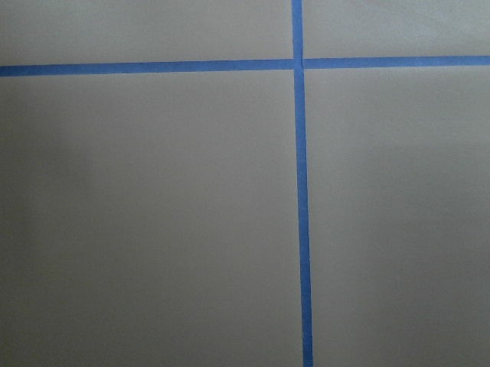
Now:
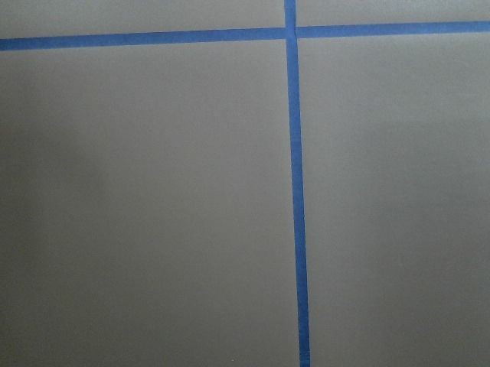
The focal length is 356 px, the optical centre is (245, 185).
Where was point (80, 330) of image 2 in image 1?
[97, 335]
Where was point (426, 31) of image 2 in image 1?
[420, 64]
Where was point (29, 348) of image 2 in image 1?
[48, 351]
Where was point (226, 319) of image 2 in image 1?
[234, 327]
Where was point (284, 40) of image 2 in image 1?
[292, 71]
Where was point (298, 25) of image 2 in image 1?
[304, 57]
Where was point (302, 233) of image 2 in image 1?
[306, 247]
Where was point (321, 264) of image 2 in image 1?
[324, 276]
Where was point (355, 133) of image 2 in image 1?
[356, 155]
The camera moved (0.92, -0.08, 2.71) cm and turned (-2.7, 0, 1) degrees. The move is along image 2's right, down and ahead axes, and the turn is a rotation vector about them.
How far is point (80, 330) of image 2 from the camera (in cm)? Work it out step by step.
Match in image 1: (97, 335)
Lens distortion: small
With the camera's turn undone = (97, 335) rotated by (2.7, 0, -1) degrees = (102, 318)
Disparity in x = 102 − 80 = 22 px
Pixels from centre = 102 − 245 = -143 px
Depth = (focal length × move right − pixels from centre × move ahead) / disparity = (356 × 0.92 − (-143) × 2.71) / 22 = (327.52 − (-387.53)) / 22 = 715.05 / 22 = 32.5 cm
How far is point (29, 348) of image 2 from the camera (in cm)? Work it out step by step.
Match in image 1: (48, 351)
Lens distortion: small
With the camera's turn undone = (48, 351) rotated by (2.7, 0, -1) degrees = (55, 334)
Disparity in x = 55 − 29 = 26 px
Pixels from centre = 55 − 245 = -190 px
Depth = (focal length × move right − pixels from centre × move ahead) / disparity = (356 × 0.92 − (-190) × 2.71) / 26 = (327.52 − (-514.9)) / 26 = 842.42 / 26 = 32.4 cm
